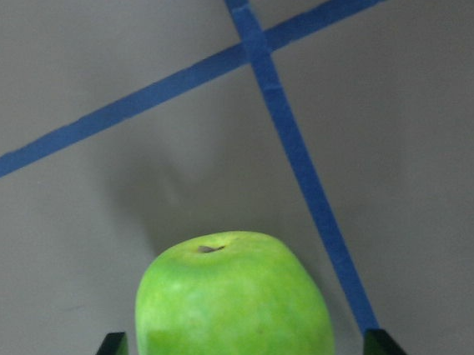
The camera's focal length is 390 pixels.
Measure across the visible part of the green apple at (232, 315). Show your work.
Physical size ≈ 8.3 cm
Endpoints: (135, 315), (328, 315)
Size in pixels = 328 − 135 = 193 px
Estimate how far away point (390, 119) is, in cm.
17.9
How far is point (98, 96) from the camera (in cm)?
18.6
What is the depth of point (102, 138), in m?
0.19
